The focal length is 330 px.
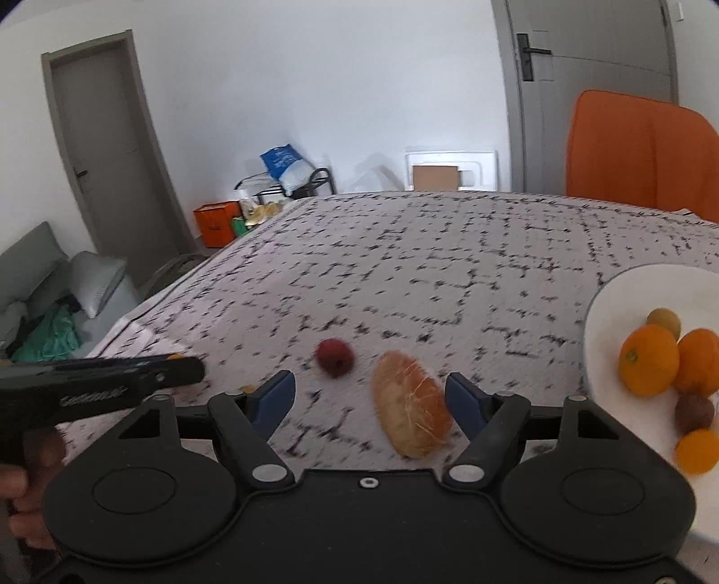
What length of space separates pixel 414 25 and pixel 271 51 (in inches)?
34.65

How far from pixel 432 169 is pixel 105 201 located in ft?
7.41

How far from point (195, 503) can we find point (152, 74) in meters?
2.98

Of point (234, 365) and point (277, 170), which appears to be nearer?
point (234, 365)

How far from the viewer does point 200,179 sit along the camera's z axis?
2.34 metres

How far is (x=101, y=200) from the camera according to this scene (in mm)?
1778

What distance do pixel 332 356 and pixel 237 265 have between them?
233mm

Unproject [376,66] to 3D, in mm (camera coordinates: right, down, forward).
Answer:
(37, -1171, 1421)

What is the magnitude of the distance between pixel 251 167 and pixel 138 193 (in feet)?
3.25

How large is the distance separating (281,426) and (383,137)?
1741mm

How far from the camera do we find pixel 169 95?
194.1 centimetres

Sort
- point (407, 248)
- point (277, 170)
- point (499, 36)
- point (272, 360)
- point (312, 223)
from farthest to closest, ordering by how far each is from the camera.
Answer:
point (277, 170) > point (499, 36) > point (312, 223) > point (407, 248) > point (272, 360)

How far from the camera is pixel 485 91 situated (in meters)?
1.29

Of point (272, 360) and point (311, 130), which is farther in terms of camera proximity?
point (311, 130)

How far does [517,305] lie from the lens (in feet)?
0.74

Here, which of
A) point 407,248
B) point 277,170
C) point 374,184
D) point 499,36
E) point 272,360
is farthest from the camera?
point 277,170

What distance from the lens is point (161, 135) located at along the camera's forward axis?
80.64 inches

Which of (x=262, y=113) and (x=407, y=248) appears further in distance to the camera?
(x=262, y=113)

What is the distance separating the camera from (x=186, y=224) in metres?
2.47

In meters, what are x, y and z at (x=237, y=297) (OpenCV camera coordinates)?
(-0.128, 0.001, 0.308)

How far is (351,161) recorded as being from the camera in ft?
5.98

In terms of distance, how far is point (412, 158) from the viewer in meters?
1.63

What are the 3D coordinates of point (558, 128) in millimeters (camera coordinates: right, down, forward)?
(876, -777, 1226)
